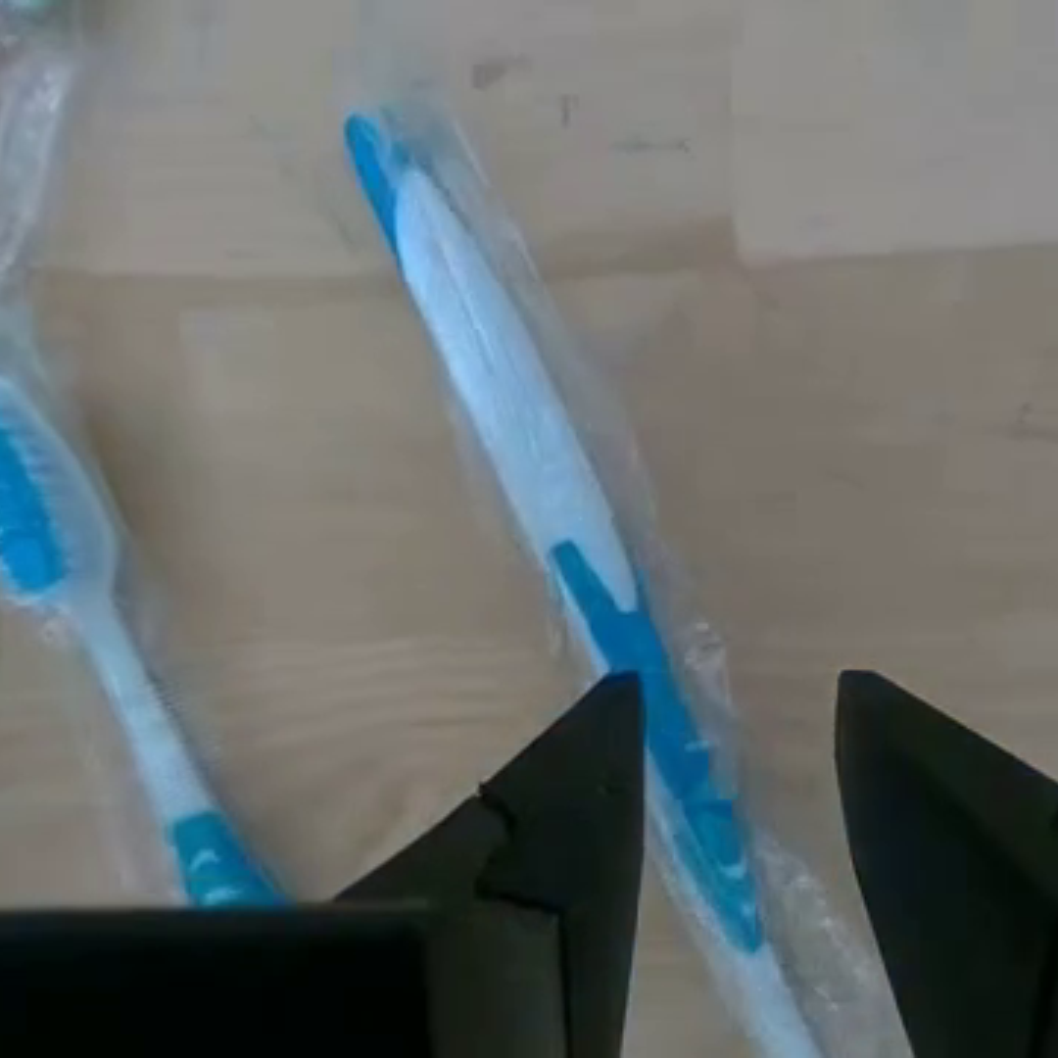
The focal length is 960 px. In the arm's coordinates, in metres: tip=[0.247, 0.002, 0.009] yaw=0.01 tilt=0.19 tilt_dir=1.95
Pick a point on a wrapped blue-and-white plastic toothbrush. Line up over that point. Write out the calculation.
Wrapped blue-and-white plastic toothbrush: at (553, 530)
Spot straight below the gripper: (731, 649)
Error right in the picture ≈ -0.024 m
Error up in the picture ≈ 0.016 m
Picture right, in the arm's axes = (cos(yaw), sin(yaw)) = (cos(0.01), sin(0.01)) = (1.000, 0.010)
Picture up, in the arm's axes = (-sin(yaw), cos(yaw)) = (-0.010, 1.000)
Move = error right × picture right + error up × picture up = -0.024 × (1.000, 0.010) + 0.016 × (-0.010, 1.000) = (-0.024, 0.016) m
New position = tip + move = (0.247, 0.002) + (-0.024, 0.016) = (0.223, 0.018) m
Length of the move = √((-0.024)² + 0.016²) = 0.029 m
Already lined up (within 0.02 m)? 0.029 ≥ 0.02, so no
